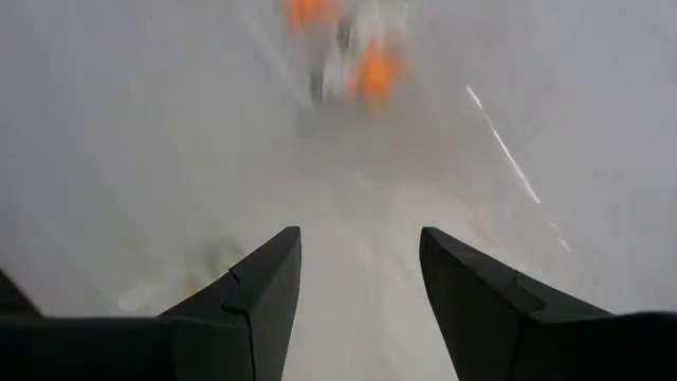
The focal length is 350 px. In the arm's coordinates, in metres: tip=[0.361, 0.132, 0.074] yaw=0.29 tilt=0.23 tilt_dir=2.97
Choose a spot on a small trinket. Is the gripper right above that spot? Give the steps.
Small trinket: pixel (360, 64)
Spot straight below the gripper: (385, 188)
Gap right in the picture: about -0.013 m
Gap up in the picture: about 0.061 m
Picture right, in the arm's axes = (cos(yaw), sin(yaw)) = (cos(0.29), sin(0.29)) = (0.958, 0.286)
Picture up, in the arm's axes = (-sin(yaw), cos(yaw)) = (-0.286, 0.958)
Move = gap right * picture right + gap up * picture up = -0.013 * (0.958, 0.286) + 0.061 * (-0.286, 0.958) = (-0.030, 0.055) m
Goal = tip + move = (0.361, 0.132) + (-0.030, 0.055) = (0.331, 0.187) m
Distance to move = sqrt((-0.030)^2 + 0.055^2) = 0.063 m
Lined up (within 0.02 m)? 0.063 >= 0.02, so no
